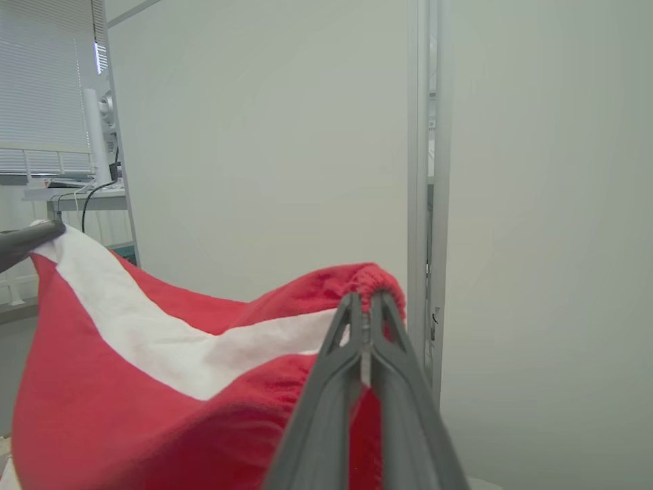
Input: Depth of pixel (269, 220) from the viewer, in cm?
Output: 83.6 cm
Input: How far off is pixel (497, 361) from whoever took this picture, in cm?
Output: 57.4 cm
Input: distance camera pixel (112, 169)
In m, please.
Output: 1.318 m
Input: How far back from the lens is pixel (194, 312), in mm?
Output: 193 mm
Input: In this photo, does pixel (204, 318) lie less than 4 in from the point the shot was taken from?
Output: No
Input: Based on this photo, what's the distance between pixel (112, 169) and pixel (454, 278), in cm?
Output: 128.8 cm
